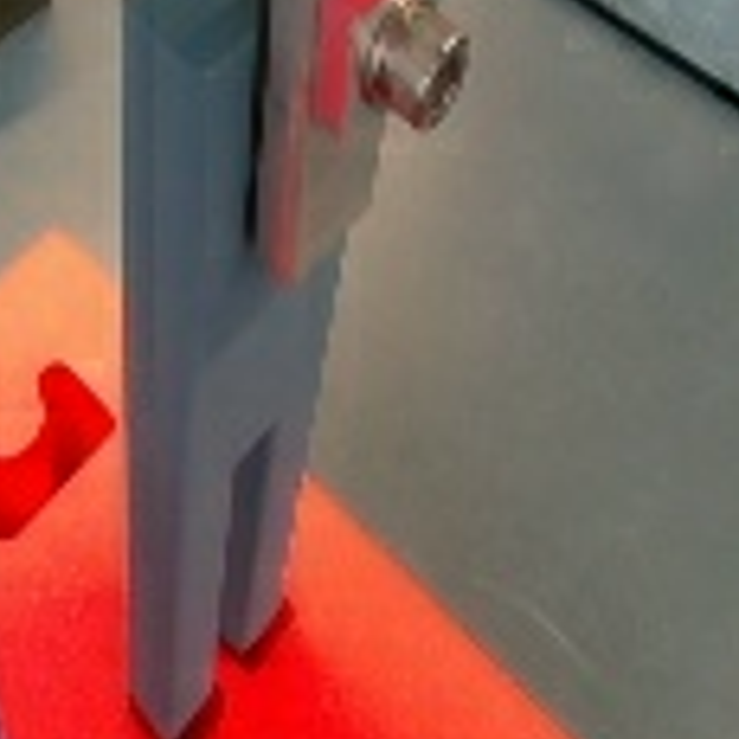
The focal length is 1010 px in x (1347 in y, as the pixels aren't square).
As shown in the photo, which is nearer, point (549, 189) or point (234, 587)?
point (234, 587)

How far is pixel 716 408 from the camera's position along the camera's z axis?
370mm

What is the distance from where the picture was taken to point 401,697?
0.810ft

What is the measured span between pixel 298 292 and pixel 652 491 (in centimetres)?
21.0

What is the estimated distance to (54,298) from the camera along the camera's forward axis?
0.29 m

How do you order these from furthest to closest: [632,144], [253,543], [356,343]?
1. [632,144]
2. [356,343]
3. [253,543]

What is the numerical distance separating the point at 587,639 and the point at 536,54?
20.8 centimetres

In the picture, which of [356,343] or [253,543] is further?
[356,343]

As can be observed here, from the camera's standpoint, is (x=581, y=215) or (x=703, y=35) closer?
(x=581, y=215)

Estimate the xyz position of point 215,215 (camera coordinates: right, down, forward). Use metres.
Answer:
(-0.021, -0.016, 0.138)

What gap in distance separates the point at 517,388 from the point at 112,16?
21.4 centimetres

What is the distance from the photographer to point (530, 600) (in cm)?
32.3

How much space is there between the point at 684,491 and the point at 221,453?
0.717 ft

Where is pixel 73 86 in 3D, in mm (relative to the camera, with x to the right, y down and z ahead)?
(-123, -89, 406)

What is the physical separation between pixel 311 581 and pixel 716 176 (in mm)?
246

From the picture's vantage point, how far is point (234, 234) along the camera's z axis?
14.5 centimetres

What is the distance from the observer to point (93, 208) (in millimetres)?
375

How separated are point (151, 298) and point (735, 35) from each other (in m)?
0.36

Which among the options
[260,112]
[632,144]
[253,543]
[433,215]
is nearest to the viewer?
[260,112]

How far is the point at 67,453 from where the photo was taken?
0.30m

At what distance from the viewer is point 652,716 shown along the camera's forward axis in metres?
0.31

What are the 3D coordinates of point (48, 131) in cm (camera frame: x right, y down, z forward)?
(-12.9, -7.2, 39.2)

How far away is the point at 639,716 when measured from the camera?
31.0 cm
